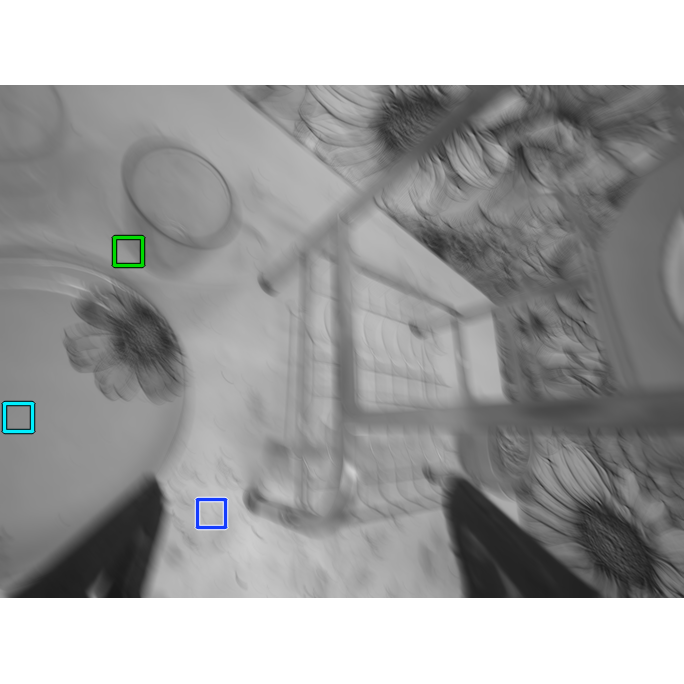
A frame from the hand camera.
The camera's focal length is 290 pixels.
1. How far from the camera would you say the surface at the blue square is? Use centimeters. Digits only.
26.0
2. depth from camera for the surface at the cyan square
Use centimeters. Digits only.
18.3
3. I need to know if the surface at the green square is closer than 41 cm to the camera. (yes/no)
Yes
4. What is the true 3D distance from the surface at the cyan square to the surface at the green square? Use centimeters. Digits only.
15.4
